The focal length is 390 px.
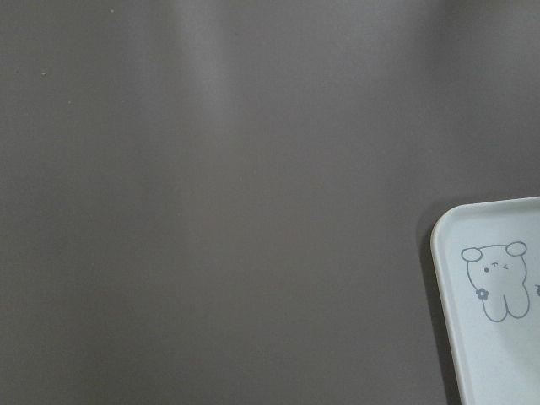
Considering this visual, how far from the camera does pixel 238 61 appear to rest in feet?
1.166

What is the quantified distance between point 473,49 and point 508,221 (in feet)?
0.551

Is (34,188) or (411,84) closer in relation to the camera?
(34,188)

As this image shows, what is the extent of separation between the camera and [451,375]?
312 millimetres

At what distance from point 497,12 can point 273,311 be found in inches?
14.26

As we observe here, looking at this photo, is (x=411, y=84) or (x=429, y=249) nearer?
(x=429, y=249)

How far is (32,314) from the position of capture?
0.297 metres

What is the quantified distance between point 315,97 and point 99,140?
190mm

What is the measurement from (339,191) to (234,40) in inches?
6.59

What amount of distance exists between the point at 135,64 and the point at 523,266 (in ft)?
1.245

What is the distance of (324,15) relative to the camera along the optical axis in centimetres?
37.1

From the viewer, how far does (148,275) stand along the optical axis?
12.23 inches

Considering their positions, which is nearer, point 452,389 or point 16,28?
point 452,389

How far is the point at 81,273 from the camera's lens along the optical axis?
306 millimetres

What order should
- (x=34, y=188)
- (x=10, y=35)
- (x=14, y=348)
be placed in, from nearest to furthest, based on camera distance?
(x=14, y=348), (x=34, y=188), (x=10, y=35)

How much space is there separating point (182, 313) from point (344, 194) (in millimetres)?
165

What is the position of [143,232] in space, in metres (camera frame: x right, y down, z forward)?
(-0.103, 0.022, 0.317)

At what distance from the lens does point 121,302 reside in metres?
0.305

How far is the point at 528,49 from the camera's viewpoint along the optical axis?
38.0cm

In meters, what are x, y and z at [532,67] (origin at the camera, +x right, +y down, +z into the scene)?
(0.253, -0.132, 0.376)

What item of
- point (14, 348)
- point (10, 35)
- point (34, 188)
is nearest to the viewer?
point (14, 348)

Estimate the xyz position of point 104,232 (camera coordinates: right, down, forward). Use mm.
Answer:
(-133, 22, 315)

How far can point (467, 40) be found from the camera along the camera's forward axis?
1.237ft
